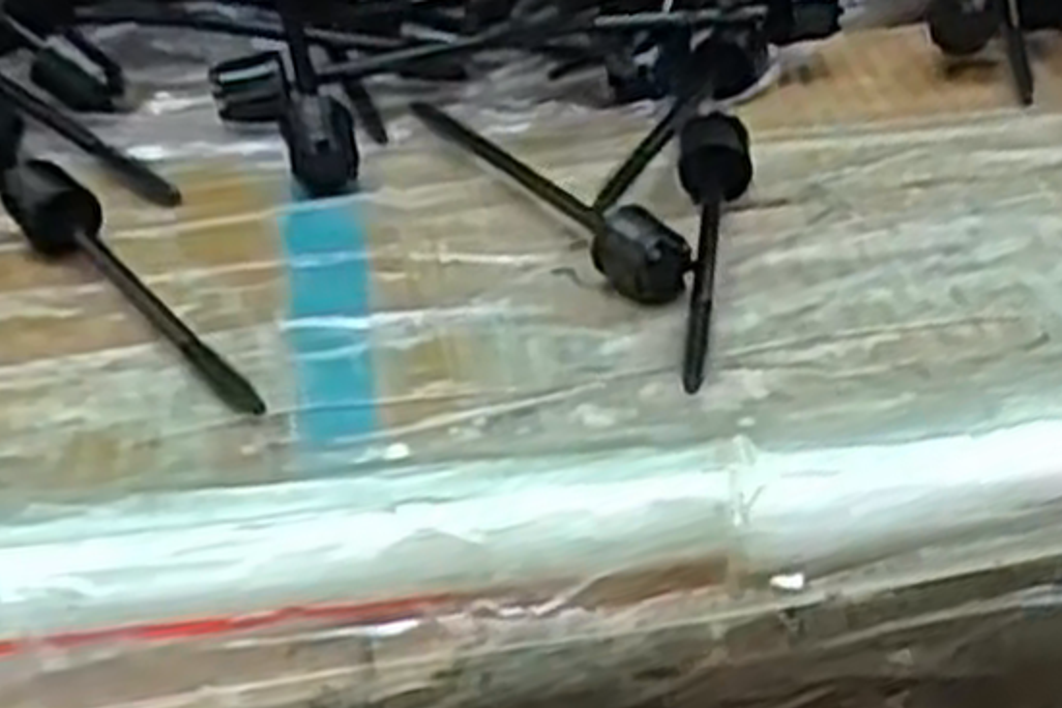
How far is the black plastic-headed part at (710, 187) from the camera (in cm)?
30.5
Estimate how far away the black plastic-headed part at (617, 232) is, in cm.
32.3
